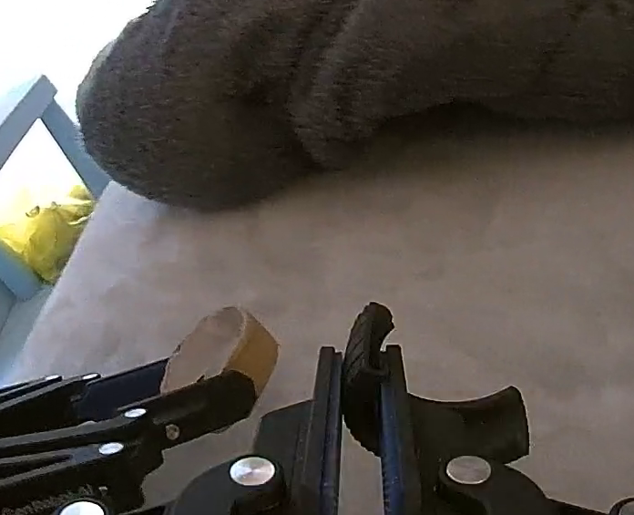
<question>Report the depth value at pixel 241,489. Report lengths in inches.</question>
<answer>3.1 in</answer>
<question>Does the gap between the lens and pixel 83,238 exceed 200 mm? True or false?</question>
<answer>true</answer>
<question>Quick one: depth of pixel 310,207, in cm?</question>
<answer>32.5 cm</answer>
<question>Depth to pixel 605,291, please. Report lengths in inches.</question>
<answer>8.4 in</answer>
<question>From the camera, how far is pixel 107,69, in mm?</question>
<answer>288 mm</answer>
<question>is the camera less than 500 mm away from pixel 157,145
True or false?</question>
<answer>true</answer>
